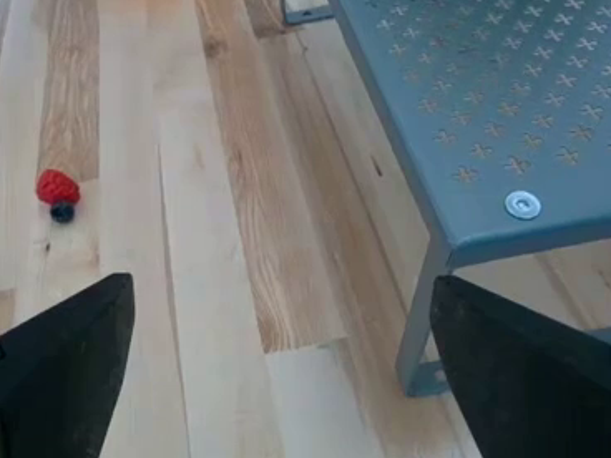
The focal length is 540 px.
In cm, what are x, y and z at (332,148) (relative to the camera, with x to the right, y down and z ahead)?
(1.7, -5.2, 35.3)

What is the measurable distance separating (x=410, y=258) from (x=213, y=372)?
0.400 feet

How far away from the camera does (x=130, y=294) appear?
10.3 centimetres

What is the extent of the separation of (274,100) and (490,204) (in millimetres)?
248

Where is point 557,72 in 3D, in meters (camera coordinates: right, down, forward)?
(0.083, -0.052, 0.190)

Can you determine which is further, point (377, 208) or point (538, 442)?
point (377, 208)

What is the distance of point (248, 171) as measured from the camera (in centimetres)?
34.5

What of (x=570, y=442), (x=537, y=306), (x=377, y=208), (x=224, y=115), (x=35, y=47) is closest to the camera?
(x=570, y=442)

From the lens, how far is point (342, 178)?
33.9cm

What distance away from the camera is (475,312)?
0.312 feet

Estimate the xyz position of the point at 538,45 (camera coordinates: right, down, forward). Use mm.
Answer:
(81, -64, 198)

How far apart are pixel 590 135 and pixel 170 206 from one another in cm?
23.2

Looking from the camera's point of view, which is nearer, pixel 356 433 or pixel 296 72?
pixel 356 433

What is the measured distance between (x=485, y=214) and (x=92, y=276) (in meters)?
0.229

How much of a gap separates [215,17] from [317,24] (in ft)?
0.289

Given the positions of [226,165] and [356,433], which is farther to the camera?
[226,165]

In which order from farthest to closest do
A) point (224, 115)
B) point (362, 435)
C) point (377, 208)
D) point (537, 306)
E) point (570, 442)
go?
point (224, 115)
point (377, 208)
point (537, 306)
point (362, 435)
point (570, 442)

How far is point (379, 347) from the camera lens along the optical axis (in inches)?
10.89

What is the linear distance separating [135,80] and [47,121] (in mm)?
74

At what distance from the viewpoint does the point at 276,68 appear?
0.403 meters

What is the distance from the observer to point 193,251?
0.312 meters

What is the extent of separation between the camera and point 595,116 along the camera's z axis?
0.178 meters

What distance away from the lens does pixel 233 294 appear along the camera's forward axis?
29.6cm
